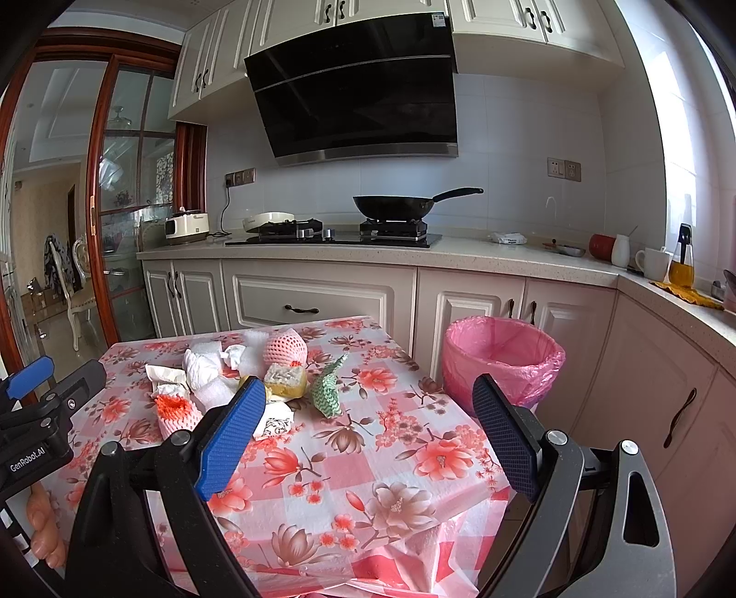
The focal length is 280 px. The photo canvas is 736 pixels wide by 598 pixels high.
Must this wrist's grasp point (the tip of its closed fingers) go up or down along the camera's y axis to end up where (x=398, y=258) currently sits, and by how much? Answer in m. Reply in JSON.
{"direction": "up", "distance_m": 0.154}

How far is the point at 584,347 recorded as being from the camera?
64.1cm

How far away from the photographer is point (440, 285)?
0.737 m

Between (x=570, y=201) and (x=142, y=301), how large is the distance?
2.472m

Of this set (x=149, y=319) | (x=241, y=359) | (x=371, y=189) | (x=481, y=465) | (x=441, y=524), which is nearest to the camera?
(x=441, y=524)

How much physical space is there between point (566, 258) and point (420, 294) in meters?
0.483

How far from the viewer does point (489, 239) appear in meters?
1.072

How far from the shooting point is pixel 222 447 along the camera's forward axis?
7.5 centimetres

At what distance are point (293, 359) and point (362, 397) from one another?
134 mm

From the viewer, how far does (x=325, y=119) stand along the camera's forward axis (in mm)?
1052

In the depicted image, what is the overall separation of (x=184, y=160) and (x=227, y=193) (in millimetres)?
455

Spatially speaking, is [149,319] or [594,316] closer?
[594,316]

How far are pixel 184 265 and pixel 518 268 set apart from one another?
1273mm

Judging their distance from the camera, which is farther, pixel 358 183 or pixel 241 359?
pixel 358 183

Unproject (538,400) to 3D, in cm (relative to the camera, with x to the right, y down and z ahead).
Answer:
(30.9, 17.8, 43.3)

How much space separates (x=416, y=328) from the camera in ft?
2.623

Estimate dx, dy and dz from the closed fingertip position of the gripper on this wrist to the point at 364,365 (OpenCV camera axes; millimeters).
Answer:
(-13, 87, 435)

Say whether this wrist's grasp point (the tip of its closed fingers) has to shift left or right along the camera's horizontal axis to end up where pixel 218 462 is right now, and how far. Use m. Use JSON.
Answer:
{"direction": "left", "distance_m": 0.050}

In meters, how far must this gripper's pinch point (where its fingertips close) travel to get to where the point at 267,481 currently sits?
0.271

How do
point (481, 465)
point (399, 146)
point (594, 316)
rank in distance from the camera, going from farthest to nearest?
1. point (399, 146)
2. point (594, 316)
3. point (481, 465)

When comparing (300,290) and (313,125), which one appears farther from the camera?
(313,125)

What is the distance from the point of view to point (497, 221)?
1.130 meters

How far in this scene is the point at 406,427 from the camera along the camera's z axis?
15.40 inches

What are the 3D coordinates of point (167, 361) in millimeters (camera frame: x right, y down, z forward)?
(-474, 135, 531)

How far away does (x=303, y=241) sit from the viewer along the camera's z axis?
0.887 metres

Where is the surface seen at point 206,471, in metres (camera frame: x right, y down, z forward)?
(-0.048, 0.050, 0.063)

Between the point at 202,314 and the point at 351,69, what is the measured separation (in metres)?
1.221
